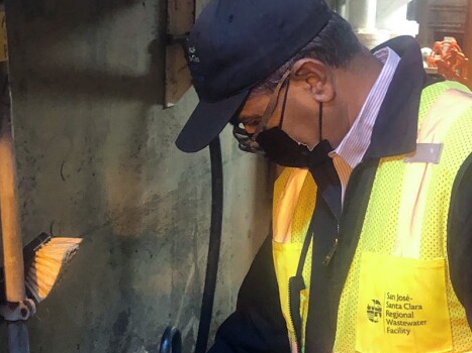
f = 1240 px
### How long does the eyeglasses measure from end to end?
0.14 m

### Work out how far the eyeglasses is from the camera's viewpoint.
1.81 m

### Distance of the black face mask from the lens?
1.80 m

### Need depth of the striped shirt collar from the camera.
1.70 m

